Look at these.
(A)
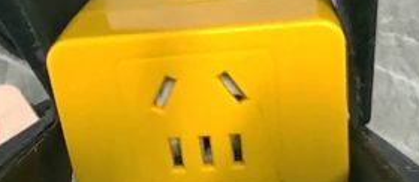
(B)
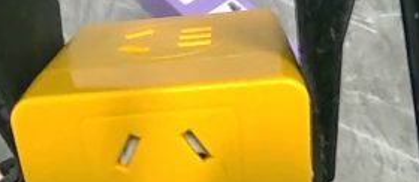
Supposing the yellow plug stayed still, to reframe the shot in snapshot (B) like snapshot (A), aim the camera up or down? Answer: Down
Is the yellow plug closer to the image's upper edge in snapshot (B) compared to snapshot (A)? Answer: No
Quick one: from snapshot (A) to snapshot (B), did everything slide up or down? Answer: Down
